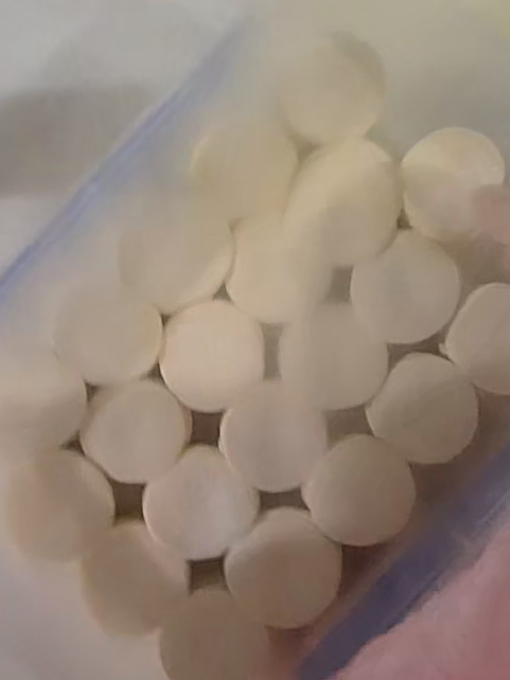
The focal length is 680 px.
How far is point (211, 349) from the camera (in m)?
0.434
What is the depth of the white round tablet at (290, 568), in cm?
43.2
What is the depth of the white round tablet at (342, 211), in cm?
42.4
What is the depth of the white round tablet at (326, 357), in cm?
43.7
